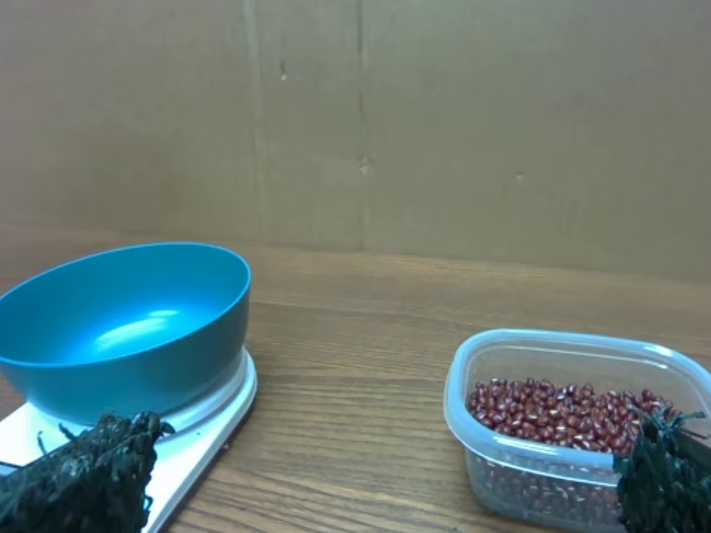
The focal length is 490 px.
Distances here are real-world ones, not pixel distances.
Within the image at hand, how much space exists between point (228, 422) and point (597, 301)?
39.7 cm

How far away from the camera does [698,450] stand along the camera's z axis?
0.075m

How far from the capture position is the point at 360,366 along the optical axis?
0.433 metres

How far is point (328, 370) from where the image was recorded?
1.405 feet

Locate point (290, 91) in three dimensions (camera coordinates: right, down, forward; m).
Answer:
(-0.079, -0.217, 0.615)

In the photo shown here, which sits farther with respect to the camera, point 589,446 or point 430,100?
point 430,100

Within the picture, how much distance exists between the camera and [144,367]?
290 mm

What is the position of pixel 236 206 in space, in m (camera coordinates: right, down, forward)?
(-0.164, -0.084, 0.696)

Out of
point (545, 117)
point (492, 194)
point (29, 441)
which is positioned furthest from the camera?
point (492, 194)

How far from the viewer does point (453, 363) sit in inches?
12.27

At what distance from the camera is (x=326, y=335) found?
479 mm

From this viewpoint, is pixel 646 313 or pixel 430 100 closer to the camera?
pixel 646 313

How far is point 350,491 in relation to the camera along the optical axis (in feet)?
1.028

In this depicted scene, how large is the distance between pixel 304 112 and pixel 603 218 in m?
0.387

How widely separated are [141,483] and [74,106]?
75.2 cm

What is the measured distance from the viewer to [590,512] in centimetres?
25.2

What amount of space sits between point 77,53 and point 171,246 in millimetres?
427

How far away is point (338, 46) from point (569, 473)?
51.4 cm

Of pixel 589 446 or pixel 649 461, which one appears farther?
pixel 589 446

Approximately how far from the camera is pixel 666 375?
0.994 feet

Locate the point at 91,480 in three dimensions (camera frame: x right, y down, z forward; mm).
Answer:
(-41, 34, 80)

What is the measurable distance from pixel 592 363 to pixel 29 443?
1.243 ft

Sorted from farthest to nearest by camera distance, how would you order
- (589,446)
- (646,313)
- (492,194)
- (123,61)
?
1. (123,61)
2. (492,194)
3. (646,313)
4. (589,446)
